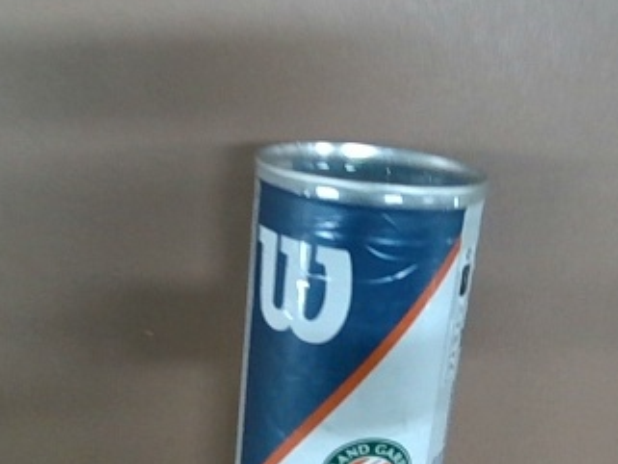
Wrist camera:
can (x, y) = (351, 422)
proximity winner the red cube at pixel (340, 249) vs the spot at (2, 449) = Can't see any red cube
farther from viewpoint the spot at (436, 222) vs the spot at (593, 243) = The spot at (593, 243)
